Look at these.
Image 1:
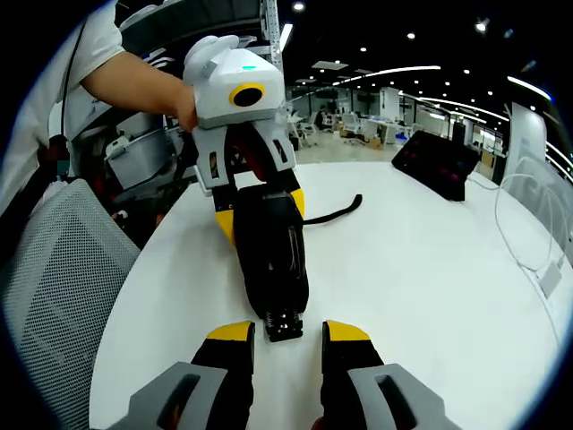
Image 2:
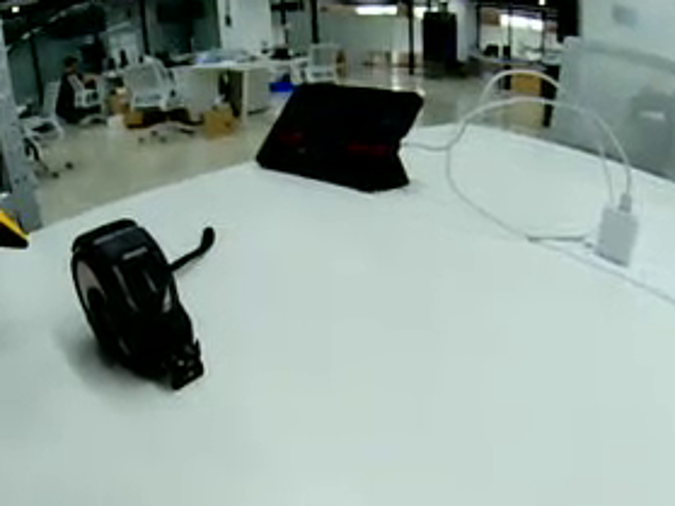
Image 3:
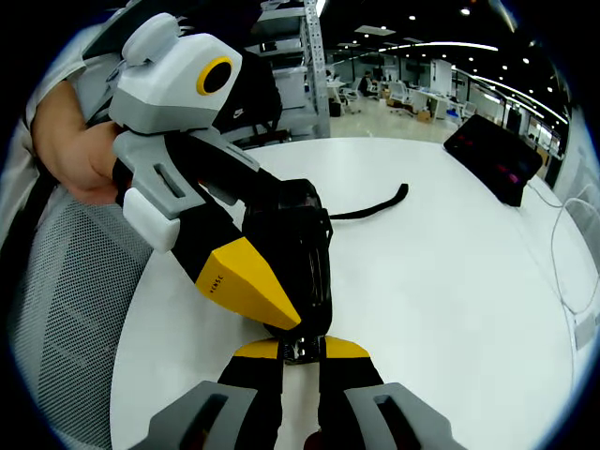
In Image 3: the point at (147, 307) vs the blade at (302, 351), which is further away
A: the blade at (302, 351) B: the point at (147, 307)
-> B: the point at (147, 307)
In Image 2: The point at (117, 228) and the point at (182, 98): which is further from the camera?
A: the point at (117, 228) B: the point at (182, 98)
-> B: the point at (182, 98)
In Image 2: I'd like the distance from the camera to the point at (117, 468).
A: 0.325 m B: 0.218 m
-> B: 0.218 m
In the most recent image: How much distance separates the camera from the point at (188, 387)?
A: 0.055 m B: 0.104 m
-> B: 0.104 m
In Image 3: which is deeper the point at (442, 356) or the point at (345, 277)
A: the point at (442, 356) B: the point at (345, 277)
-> B: the point at (345, 277)
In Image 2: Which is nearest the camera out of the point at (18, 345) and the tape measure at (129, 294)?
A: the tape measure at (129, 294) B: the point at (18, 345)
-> A: the tape measure at (129, 294)
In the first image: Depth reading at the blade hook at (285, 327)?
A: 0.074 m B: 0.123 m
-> B: 0.123 m
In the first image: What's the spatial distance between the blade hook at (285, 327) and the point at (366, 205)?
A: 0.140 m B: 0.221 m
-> B: 0.221 m
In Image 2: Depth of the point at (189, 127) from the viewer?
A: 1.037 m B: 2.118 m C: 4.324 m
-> C: 4.324 m
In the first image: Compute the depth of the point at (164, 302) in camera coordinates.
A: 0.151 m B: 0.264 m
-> A: 0.151 m
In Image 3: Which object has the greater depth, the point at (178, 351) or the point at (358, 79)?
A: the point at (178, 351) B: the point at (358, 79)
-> B: the point at (358, 79)
